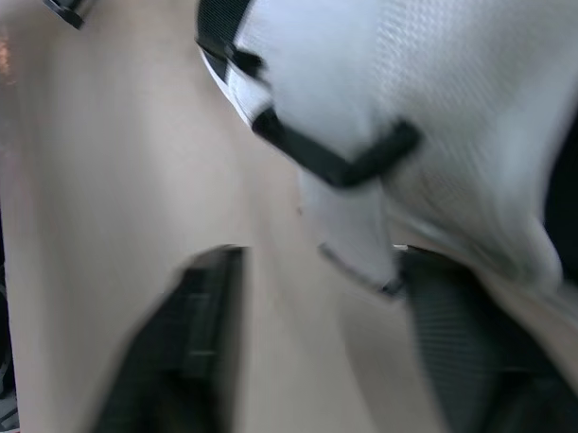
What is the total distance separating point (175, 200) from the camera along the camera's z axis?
5.89 inches

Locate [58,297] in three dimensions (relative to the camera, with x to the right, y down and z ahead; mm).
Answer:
(-101, 35, 159)

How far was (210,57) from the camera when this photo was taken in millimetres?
134

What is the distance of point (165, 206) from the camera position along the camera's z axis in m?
0.150

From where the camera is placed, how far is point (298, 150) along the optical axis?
0.071 m

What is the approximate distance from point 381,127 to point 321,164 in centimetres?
1.3

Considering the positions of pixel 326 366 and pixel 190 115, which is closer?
pixel 326 366

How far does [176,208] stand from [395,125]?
105 mm

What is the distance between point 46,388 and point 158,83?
5.50 inches

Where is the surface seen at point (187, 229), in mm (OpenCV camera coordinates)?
(-39, 5, 143)

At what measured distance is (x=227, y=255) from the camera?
0.086 meters

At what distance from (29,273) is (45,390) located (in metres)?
0.055

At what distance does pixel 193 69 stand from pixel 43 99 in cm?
10.1

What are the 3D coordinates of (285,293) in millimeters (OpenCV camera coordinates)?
(-1, 24, 115)

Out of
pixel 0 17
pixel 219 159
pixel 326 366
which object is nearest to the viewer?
pixel 326 366

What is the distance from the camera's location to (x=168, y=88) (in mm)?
168

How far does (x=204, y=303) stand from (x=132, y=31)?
0.175m

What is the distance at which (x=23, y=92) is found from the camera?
0.695ft

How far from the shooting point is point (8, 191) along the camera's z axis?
0.194 metres

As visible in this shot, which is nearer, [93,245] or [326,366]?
[326,366]

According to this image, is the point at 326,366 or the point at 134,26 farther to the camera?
the point at 134,26

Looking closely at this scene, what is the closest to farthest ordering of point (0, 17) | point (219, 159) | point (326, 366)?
1. point (326, 366)
2. point (219, 159)
3. point (0, 17)

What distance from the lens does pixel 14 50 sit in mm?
228
